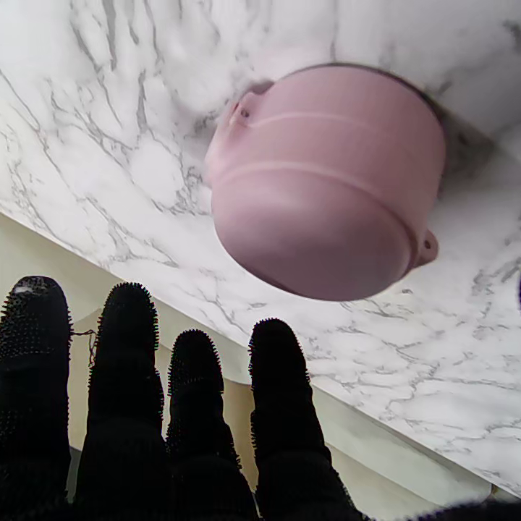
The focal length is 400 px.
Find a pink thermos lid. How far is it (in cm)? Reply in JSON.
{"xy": [326, 153], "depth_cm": 9.6}
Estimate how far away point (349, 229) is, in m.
0.100
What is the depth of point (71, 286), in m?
0.446
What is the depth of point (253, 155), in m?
0.105
